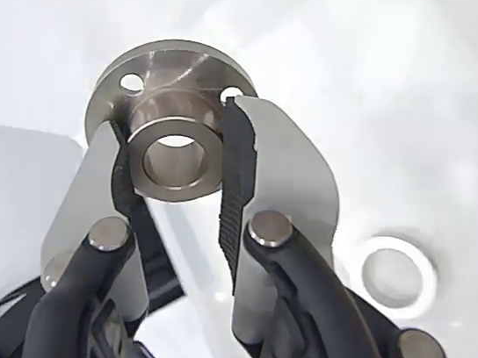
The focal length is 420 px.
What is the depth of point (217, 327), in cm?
23.7
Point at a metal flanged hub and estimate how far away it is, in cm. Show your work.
Pixel: (161, 91)
Edge pixels: (95, 89), (221, 138)
Size in pixels = √((221 - 95)² + (138 - 89)²) = 135 px
Real size ≈ 3.9 cm
Distance from the camera = focal length · real size / size in pixels = 420 · 3.9 / 135 = 12.1 cm
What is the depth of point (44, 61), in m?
1.598
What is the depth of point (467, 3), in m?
0.232
